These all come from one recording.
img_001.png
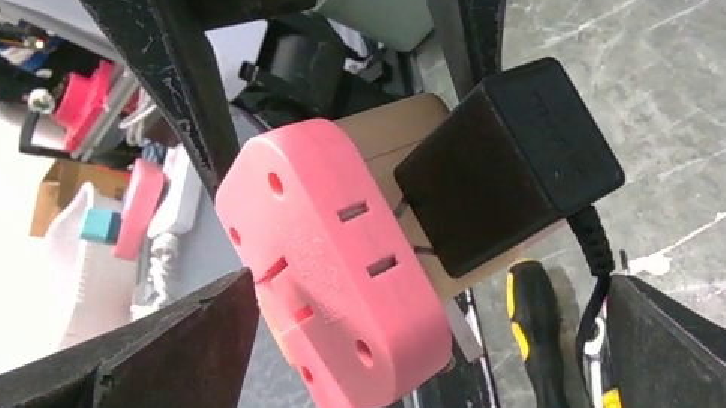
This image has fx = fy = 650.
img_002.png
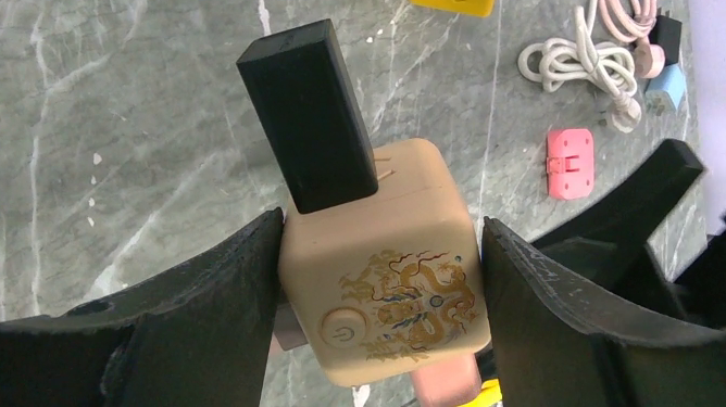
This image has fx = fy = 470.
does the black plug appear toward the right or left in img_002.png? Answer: right
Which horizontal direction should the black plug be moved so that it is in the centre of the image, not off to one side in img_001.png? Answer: left
